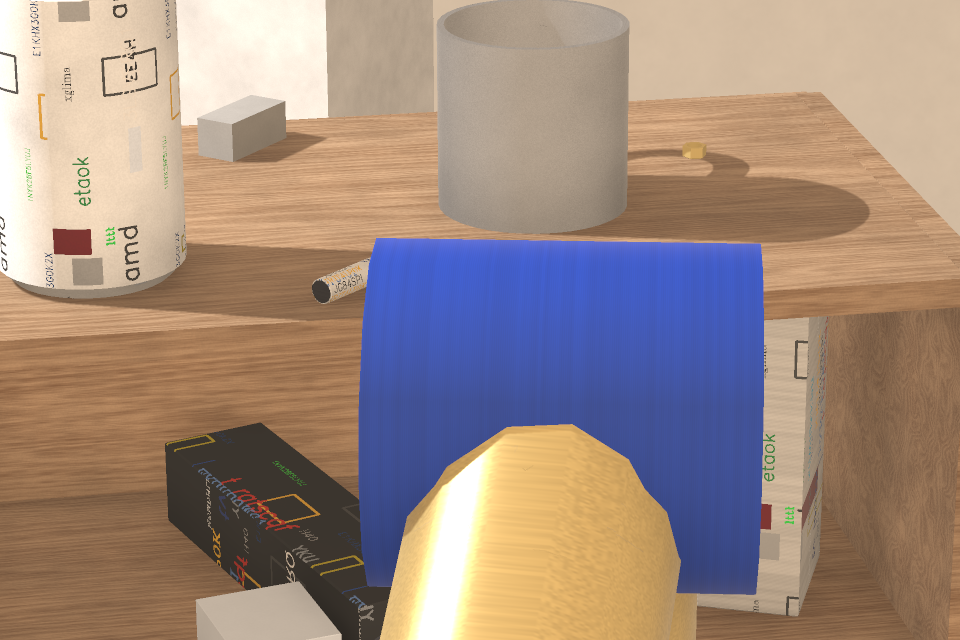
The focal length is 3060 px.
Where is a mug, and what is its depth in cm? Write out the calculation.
Location: (532, 115)
Edge pixels: (438, 116), (627, 116)
Size in the image = 627 − 438 = 189 px
Physical size ≈ 8.1 cm
Depth = focal length × physical size / size in the image = 3060 × 8.1 / 189 = 131.1 cm
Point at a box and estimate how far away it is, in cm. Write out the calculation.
Location: (274, 521)
Edge pixels: (239, 582), (324, 473)
Size in the image = √((324 − 239)² + (582 − 473)²) = 138 px
Physical size ≈ 6.4 cm
Depth = focal length × physical size / size in the image = 3060 × 6.4 / 138 = 141.9 cm
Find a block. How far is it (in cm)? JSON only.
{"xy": [241, 128], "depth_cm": 139.0}
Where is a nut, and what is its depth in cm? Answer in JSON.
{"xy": [694, 150], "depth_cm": 138.9}
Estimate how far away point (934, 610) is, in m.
1.316
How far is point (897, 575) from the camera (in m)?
1.368
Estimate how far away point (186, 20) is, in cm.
311.0
